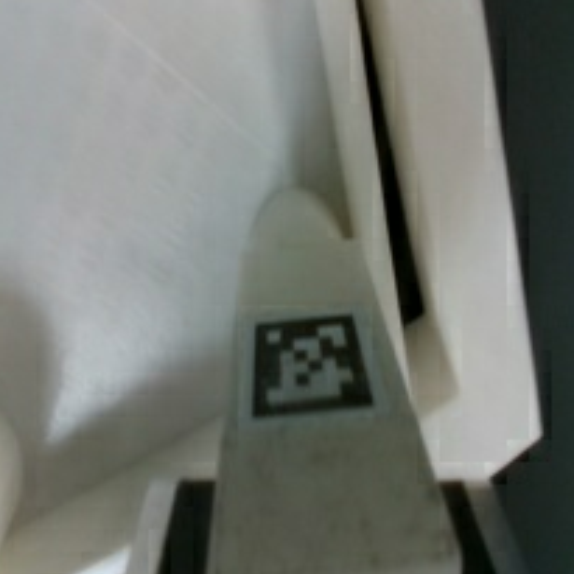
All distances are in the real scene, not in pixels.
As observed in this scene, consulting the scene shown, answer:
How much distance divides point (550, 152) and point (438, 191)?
55mm

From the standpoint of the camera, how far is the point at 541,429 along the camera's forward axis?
0.519ft

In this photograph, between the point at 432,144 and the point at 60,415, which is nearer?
the point at 432,144

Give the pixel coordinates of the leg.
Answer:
[312, 390]

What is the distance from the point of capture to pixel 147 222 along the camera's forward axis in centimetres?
13.1

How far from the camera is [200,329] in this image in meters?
0.13

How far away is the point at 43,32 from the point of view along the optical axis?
11.9cm

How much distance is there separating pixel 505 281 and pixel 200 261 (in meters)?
0.08

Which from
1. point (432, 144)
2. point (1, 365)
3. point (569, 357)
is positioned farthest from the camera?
point (569, 357)

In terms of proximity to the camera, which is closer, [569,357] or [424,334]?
[424,334]

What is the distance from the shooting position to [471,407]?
116 millimetres

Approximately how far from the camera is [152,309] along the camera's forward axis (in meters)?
0.13

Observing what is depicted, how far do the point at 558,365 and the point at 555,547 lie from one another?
4.5 cm

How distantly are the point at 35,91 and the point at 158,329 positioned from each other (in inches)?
1.96

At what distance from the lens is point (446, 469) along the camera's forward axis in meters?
0.12

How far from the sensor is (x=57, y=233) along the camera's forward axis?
0.425 ft

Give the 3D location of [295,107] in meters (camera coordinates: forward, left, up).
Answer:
(0.121, -0.002, 0.028)

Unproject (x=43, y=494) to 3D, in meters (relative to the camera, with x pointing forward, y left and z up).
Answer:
(0.134, 0.073, -0.035)
